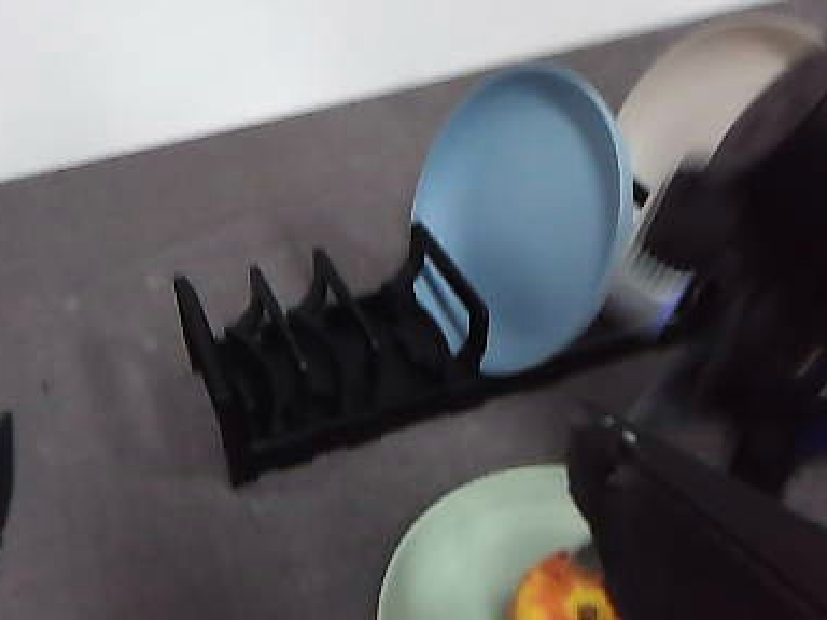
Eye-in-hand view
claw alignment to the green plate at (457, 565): right: 3.5 inches and down: 11.1 inches
